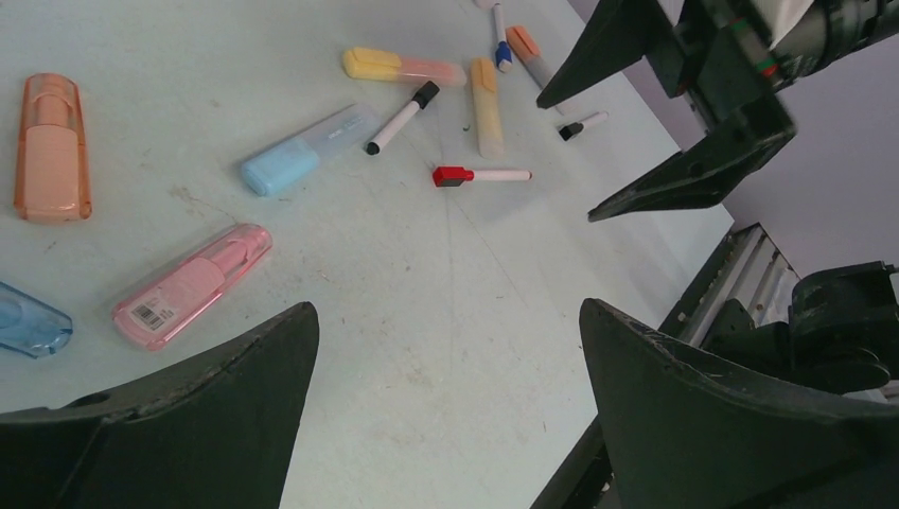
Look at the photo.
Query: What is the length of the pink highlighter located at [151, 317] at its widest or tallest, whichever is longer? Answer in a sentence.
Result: Judging from the image, the pink highlighter located at [151, 317] is about 8.3 centimeters long.
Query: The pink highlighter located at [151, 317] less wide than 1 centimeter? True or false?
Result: False
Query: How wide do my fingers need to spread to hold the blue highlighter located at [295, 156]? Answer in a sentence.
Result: The blue highlighter located at [295, 156] measures 2.5 centimeters across.
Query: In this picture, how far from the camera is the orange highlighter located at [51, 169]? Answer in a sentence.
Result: From the viewpoint of this photo, the orange highlighter located at [51, 169] is 21.2 centimeters away.
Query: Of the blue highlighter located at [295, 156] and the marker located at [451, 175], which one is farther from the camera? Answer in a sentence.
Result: Seen from the camera, of the marker located at [451, 175] and the blue highlighter located at [295, 156] the further one is the marker.
